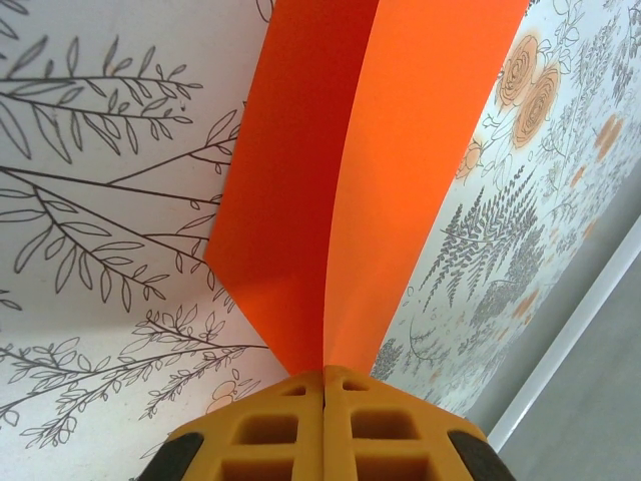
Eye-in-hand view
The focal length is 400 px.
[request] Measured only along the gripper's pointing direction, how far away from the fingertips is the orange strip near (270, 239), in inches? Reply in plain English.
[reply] The fingertips would come level with the orange strip near (270, 239) after a forward move of 0.3 in.
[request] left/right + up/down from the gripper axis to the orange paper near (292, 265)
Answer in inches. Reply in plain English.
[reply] The sideways and vertical offset from the gripper's axis to the orange paper near (292, 265) is 0.3 in left and 1.2 in up.
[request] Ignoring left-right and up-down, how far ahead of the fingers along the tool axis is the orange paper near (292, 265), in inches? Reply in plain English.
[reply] To be level with the orange paper near (292, 265), the gripper must still advance 0.2 in.
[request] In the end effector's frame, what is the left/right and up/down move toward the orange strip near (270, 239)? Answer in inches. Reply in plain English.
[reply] In gripper coordinates, pointing the fingers straight at the orange strip near (270, 239) calls for a shift of 0.5 in left and 1.4 in up.
